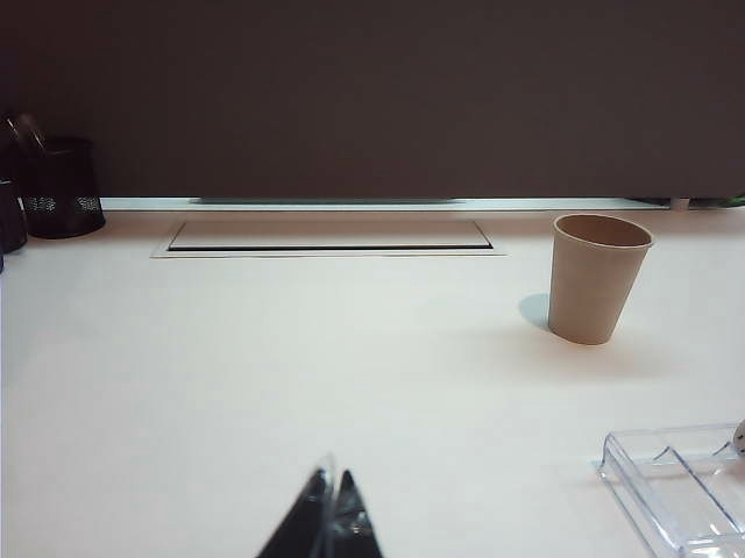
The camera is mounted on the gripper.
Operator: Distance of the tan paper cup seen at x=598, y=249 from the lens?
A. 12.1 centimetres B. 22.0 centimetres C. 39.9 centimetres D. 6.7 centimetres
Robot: C
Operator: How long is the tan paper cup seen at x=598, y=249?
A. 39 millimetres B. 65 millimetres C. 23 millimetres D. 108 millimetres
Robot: D
